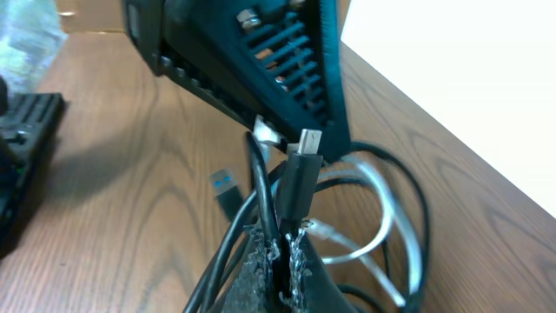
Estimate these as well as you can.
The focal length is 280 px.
[INFO] the spot at (x=72, y=277) camera distance: 28.3 centimeters
[INFO] far object the spot at (x=374, y=277) vs the spot at (x=143, y=16): the spot at (x=374, y=277)
[INFO] direct distance the spot at (x=415, y=73)–the spot at (x=72, y=277): 74.3 centimeters
[INFO] Euclidean the spot at (x=417, y=152)–the spot at (x=410, y=258): 23.9 centimeters
[INFO] estimated depth of the spot at (x=410, y=258): 35.0 centimeters
[INFO] the spot at (x=374, y=277) to the spot at (x=143, y=16) dist: 33.9 centimeters
